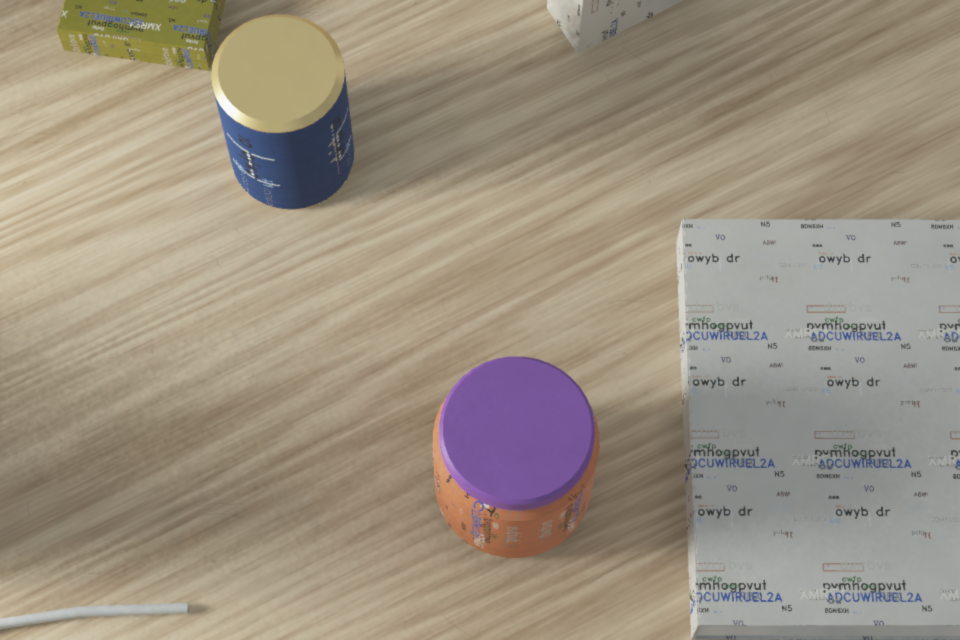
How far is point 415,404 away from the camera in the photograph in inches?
46.09

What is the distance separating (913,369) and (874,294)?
4.9 centimetres

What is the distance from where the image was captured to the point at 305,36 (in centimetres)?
113.4

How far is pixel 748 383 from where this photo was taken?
1.140 metres

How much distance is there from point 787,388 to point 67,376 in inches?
16.23

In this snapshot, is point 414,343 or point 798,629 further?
point 414,343

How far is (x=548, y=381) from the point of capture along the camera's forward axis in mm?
1069

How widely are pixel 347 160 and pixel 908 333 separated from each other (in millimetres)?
340

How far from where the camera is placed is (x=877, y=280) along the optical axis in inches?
45.79

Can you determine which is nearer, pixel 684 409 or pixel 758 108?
pixel 684 409

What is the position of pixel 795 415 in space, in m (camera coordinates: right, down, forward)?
(0.176, 0.053, 1.133)

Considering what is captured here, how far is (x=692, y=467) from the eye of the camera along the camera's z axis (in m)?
1.122

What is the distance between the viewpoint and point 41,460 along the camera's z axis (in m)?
1.157

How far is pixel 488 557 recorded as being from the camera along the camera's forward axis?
44.79 inches

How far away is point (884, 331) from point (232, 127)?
1.261 ft

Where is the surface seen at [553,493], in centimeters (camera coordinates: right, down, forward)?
(3.8, 8.9, 104.8)
